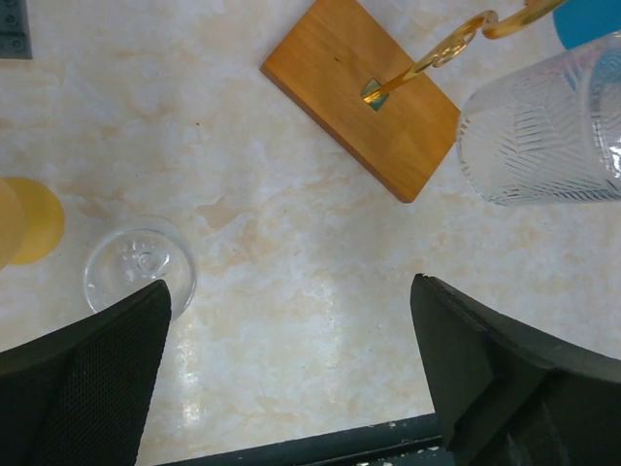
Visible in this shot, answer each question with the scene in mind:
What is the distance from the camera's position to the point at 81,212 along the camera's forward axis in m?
0.37

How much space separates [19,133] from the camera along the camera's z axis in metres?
0.35

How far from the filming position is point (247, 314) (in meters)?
0.42

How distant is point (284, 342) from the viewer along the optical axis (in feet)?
1.44

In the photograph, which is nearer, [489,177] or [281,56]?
[489,177]

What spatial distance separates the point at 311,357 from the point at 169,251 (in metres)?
0.26

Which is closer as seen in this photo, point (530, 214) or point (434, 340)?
point (434, 340)

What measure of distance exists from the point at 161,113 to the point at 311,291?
0.763 feet

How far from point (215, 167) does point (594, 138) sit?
12.59 inches

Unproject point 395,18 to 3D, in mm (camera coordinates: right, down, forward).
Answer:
(94, -238, 468)

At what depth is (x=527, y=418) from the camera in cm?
7.9

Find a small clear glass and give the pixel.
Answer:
(140, 267)

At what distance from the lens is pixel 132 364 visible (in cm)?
11.0

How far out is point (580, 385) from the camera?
0.06m

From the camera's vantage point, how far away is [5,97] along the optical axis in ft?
1.14

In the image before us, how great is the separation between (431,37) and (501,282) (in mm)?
306

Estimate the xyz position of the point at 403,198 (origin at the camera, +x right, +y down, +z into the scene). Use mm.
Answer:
(101, -38, 464)

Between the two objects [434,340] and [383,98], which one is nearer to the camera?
[434,340]
